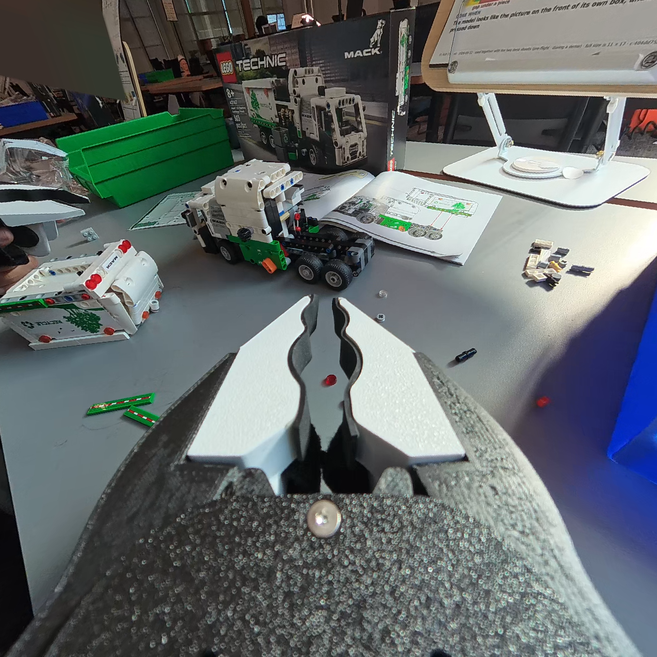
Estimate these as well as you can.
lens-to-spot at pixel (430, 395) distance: 7.9 cm
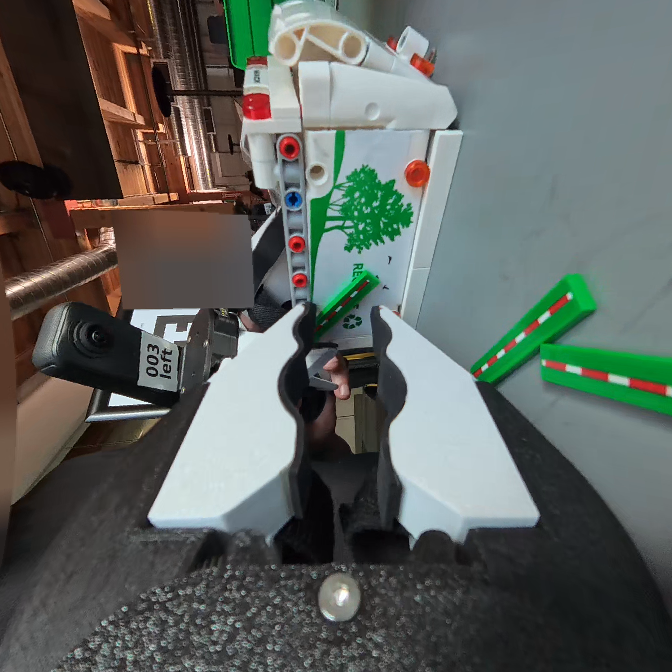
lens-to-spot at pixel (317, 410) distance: 27.1 cm
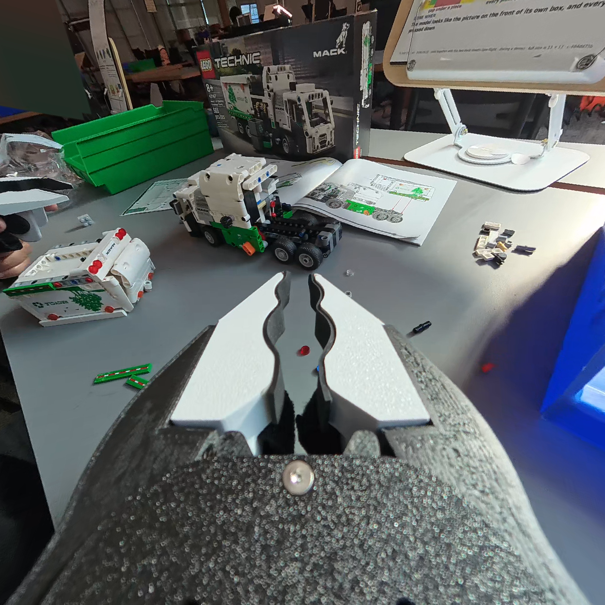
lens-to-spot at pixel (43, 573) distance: 4.2 cm
